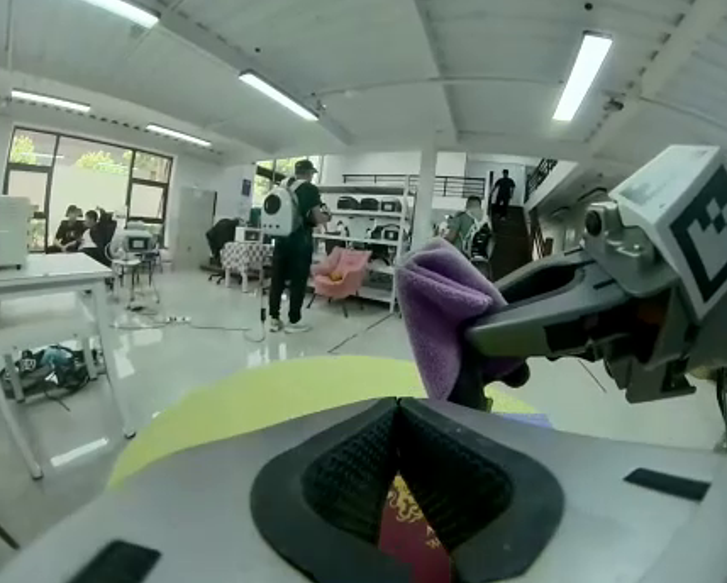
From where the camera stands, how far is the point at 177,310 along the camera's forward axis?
2.84 meters

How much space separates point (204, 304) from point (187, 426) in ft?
11.69

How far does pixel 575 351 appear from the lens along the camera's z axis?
0.402 ft

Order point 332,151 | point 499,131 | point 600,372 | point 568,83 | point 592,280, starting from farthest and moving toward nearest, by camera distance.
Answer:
point 332,151
point 499,131
point 600,372
point 568,83
point 592,280

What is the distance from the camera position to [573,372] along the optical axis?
2.06 m

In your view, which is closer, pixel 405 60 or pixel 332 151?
pixel 405 60

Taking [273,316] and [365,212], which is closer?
[273,316]

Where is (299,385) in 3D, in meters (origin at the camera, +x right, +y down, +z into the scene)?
(-0.113, 0.164, 0.433)

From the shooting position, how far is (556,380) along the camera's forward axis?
6.338 feet

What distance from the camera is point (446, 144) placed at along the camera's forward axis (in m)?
3.65

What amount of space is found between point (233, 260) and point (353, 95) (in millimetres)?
3242

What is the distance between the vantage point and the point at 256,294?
4.18 meters

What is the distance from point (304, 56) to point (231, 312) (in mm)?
3173

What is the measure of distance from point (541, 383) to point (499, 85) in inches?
126.88

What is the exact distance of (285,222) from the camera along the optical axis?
2.27m

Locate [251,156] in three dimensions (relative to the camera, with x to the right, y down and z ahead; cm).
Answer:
(-241.2, -279.1, 480.1)

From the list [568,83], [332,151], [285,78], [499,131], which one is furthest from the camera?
[332,151]

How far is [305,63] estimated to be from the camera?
227.8cm

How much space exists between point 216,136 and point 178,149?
1.43m

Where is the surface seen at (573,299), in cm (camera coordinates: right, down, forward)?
(12.3, 0.7, 12.2)

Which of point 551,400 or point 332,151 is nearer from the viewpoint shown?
point 551,400

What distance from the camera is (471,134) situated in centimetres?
342.1

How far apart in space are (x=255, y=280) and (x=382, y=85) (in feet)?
13.62
